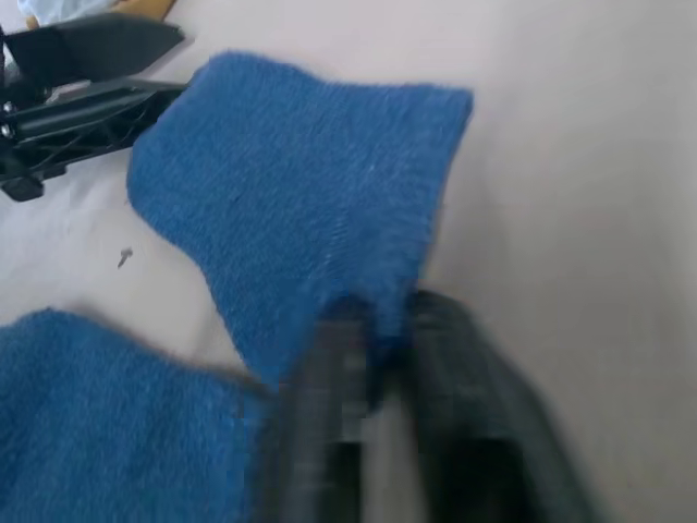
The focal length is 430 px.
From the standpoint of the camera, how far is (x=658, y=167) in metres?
0.09

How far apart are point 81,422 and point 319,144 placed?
10.2cm

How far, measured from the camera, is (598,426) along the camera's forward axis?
7.6cm

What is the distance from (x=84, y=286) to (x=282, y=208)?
0.332ft

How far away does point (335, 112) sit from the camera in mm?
126

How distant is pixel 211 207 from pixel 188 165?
23 millimetres

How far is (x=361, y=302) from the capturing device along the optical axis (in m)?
0.09

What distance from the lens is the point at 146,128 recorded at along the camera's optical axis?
17.4 cm

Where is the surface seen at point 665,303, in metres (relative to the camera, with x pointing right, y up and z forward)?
(0.061, -0.008, 0.080)

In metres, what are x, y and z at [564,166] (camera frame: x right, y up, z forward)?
(0.051, 0.022, 0.098)

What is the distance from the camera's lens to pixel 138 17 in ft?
0.65

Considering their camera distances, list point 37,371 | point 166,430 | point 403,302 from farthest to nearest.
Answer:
point 37,371
point 166,430
point 403,302

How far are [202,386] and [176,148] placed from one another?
0.08 metres

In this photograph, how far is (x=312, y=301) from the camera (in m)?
0.10

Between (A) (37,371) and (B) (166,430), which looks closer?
(B) (166,430)

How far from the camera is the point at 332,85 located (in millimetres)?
133

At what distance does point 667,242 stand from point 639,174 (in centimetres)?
1.7

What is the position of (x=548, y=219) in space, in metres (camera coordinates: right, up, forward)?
(0.046, 0.009, 0.095)

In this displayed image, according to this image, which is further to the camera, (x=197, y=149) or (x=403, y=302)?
(x=197, y=149)

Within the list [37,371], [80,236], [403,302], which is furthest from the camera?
[80,236]

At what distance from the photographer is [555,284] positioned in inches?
3.51

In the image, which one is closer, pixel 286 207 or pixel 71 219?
pixel 286 207
